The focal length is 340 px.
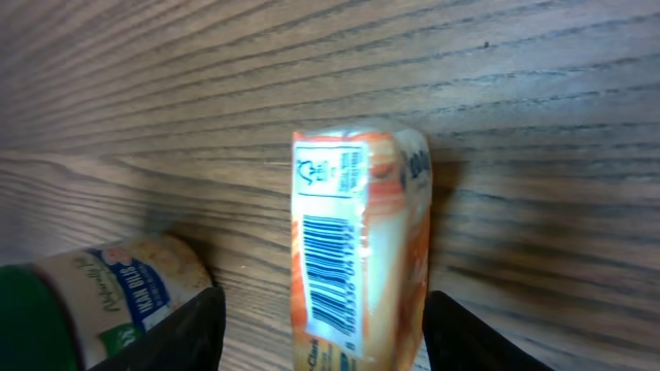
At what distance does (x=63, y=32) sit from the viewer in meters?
0.205

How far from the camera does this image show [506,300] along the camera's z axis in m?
0.104

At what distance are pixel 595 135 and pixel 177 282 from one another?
0.160 metres

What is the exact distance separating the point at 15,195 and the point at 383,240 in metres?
0.305

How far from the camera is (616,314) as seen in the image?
0.302ft

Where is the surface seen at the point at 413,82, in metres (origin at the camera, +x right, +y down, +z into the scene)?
(0.029, -0.034, 0.112)

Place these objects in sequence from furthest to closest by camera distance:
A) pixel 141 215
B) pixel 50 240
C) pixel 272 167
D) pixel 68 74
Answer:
pixel 50 240 → pixel 68 74 → pixel 141 215 → pixel 272 167

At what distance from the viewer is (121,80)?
0.182 metres

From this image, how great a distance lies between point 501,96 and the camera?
10.0 centimetres

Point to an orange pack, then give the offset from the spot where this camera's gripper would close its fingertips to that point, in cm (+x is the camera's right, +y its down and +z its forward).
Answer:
[360, 237], offset (0.7, -2.4, -2.4)

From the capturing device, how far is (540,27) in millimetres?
95

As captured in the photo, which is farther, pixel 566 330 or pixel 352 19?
pixel 352 19

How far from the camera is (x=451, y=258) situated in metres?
0.111

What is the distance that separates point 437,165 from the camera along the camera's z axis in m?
0.111

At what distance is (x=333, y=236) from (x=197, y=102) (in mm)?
117

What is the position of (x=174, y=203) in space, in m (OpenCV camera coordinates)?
(-0.078, 0.010, 0.170)

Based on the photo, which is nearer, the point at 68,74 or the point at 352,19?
the point at 352,19

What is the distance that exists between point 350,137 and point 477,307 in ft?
0.253
